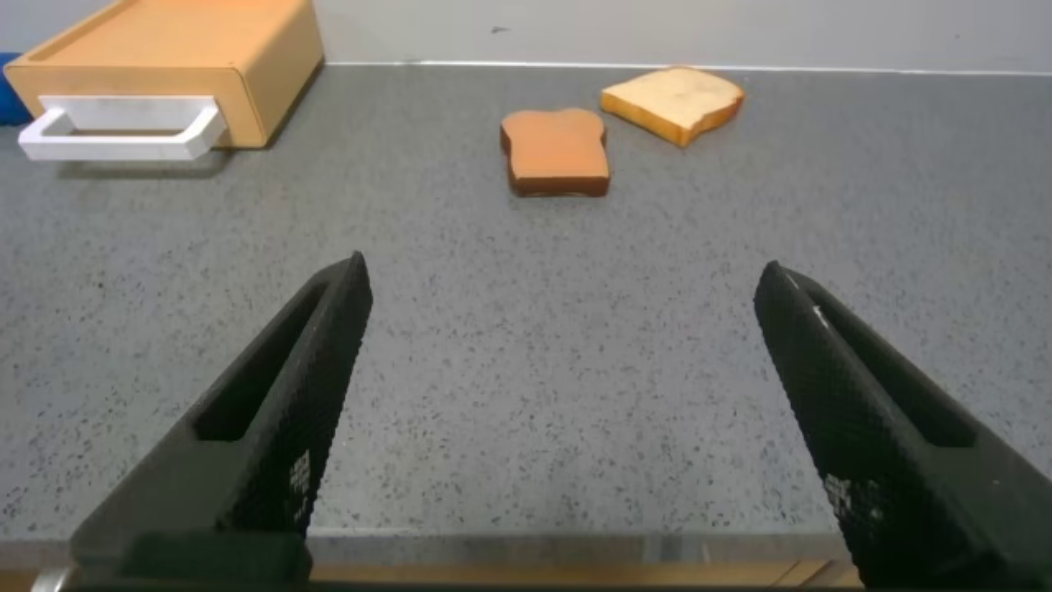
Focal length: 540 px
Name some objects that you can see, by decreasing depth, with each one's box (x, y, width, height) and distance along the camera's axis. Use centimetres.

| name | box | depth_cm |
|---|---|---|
| yellow bread slice | [602, 67, 143, 81] | 53.3 |
| orange box with handle | [5, 0, 319, 148] | 46.7 |
| brown toy bread slice | [501, 109, 109, 88] | 46.0 |

